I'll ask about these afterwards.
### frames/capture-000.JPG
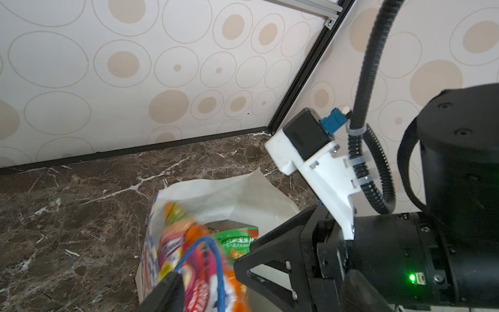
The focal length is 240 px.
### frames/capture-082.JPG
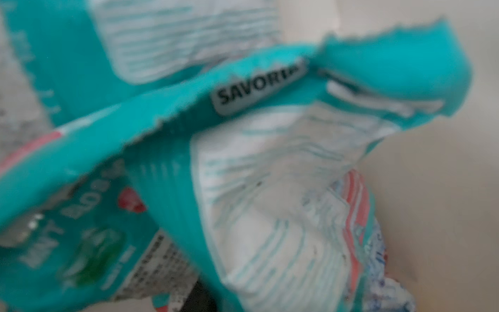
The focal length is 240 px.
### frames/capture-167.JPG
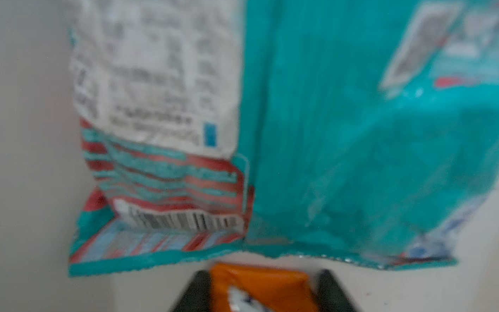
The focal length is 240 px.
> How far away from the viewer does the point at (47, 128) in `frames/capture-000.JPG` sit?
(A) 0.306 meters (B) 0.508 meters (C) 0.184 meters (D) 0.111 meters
B
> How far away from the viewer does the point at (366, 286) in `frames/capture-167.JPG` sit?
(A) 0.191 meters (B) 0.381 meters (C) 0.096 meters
C
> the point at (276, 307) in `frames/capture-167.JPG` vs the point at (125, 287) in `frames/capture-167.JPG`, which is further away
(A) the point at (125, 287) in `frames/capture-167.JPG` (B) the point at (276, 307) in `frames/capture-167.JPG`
A
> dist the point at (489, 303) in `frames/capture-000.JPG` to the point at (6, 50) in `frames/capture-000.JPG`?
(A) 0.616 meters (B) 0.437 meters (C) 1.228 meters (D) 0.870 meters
A
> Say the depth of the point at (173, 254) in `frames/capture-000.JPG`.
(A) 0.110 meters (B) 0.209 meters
B
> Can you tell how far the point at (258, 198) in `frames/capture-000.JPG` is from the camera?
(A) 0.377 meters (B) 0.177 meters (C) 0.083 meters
A
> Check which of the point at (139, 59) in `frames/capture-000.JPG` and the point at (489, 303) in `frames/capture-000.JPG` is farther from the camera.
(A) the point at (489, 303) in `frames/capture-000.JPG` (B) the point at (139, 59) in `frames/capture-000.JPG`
B
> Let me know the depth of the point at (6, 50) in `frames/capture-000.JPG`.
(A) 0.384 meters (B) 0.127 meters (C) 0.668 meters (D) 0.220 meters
A
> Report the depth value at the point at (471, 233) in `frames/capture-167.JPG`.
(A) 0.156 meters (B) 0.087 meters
B
